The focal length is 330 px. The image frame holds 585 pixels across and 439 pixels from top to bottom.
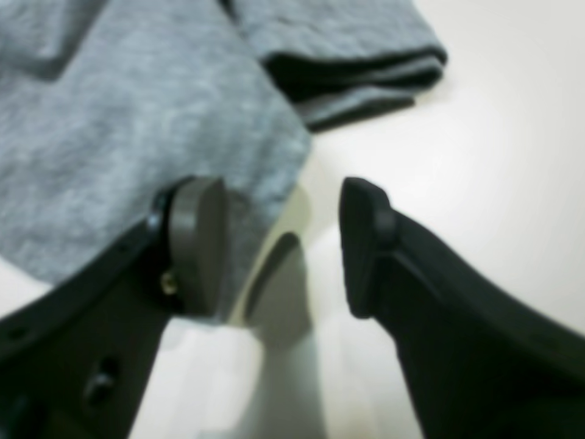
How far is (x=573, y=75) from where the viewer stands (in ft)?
0.499

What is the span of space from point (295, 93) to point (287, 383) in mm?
117

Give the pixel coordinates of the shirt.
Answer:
[101,121]

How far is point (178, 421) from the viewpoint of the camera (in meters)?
0.124

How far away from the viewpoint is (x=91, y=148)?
5.34 inches

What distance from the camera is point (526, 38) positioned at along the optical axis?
0.154 m

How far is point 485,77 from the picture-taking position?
150 millimetres

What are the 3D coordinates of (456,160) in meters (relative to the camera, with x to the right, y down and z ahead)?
(0.069, -0.025, 0.144)

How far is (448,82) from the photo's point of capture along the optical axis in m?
0.150

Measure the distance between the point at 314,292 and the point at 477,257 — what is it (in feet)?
0.223

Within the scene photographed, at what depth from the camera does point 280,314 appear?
13.3cm

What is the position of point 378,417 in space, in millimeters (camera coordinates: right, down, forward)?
(32, 74, 126)

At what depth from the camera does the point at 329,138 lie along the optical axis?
0.144 metres

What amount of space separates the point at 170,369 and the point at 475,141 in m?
0.156

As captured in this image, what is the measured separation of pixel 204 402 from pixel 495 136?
0.161m
